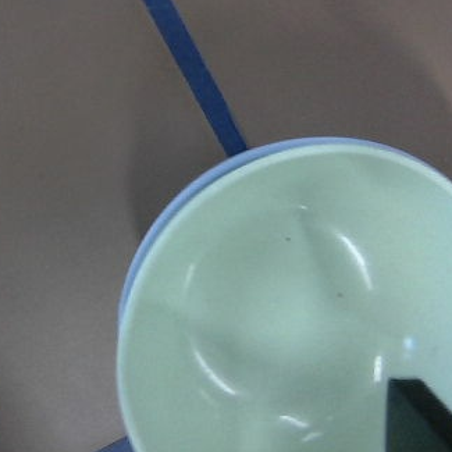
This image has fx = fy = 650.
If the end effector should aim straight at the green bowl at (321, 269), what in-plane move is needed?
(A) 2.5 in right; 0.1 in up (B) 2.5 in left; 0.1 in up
A
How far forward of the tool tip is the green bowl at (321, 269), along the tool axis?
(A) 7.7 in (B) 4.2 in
B
